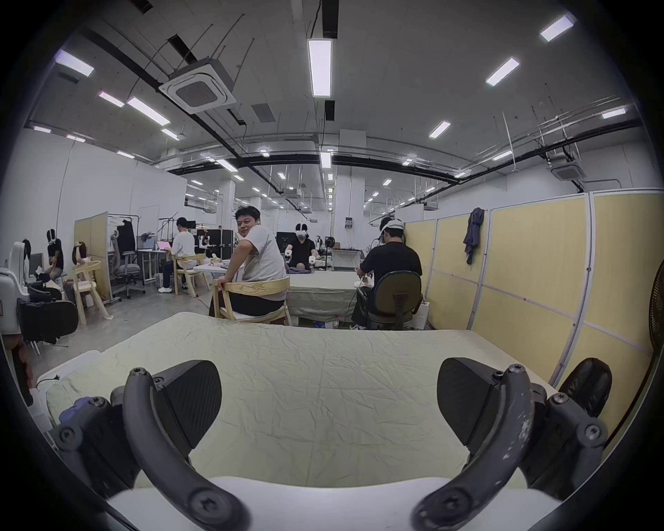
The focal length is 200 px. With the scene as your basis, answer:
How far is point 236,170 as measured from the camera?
563.5cm

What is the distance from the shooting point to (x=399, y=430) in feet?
1.335

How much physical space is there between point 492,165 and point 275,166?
821.3cm

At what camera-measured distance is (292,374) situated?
66.6 centimetres

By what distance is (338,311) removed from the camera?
81.99 inches

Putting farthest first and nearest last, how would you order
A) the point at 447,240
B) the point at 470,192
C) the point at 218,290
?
the point at 470,192 > the point at 447,240 > the point at 218,290

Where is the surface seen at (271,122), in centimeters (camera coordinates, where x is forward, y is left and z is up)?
(552.3, 215.0, 508.4)

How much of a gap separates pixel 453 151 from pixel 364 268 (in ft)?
26.383

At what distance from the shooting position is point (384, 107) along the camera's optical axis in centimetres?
454.3

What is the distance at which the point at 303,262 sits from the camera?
327.5 cm

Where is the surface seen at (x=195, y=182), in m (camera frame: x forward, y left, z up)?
(6.812, 6.066, 3.701)

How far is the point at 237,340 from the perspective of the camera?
0.857 m

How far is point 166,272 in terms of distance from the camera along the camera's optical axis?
8.604 ft

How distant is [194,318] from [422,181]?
8812mm

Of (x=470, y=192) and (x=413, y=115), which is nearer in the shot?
(x=413, y=115)

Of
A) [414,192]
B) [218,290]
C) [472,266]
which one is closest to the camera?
[218,290]

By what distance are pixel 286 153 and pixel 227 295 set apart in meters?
6.281

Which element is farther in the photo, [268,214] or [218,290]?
[268,214]

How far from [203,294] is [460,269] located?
3756 millimetres

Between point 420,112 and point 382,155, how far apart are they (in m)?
2.374

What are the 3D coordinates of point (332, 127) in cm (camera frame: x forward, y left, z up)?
(605.2, -1.7, 508.1)

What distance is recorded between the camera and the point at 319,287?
2075mm

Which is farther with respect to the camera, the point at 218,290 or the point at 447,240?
the point at 447,240
